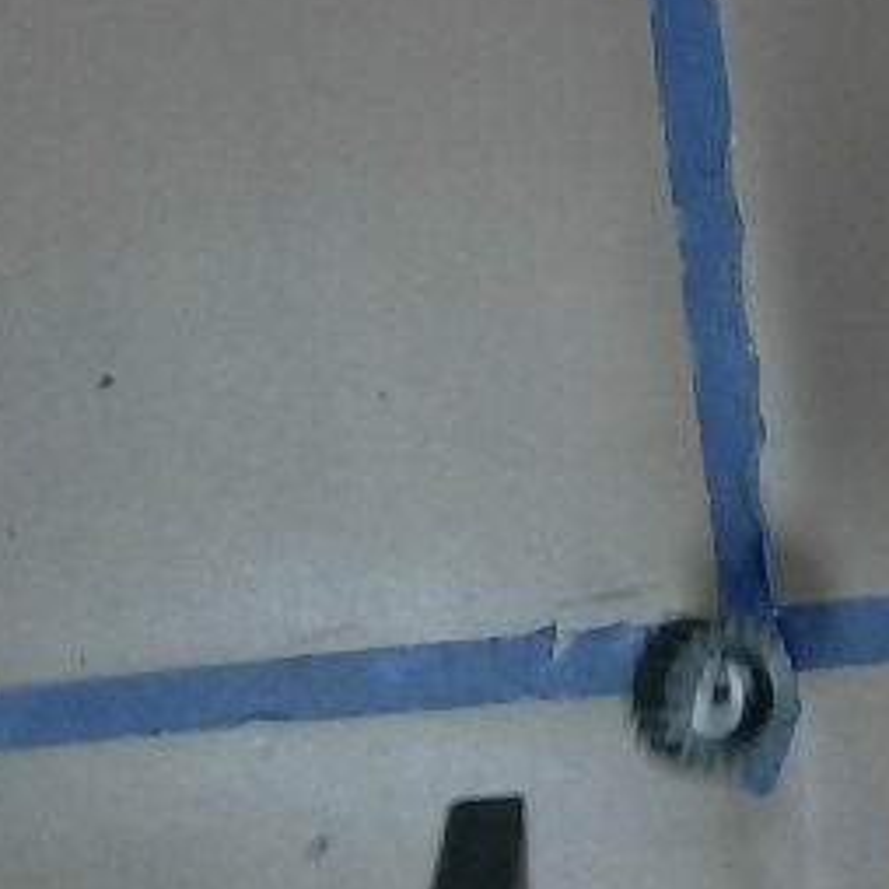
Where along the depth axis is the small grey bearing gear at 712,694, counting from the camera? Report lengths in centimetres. Estimated at 24.0 centimetres.
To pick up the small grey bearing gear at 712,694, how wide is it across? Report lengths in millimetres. It's about 24 millimetres across.
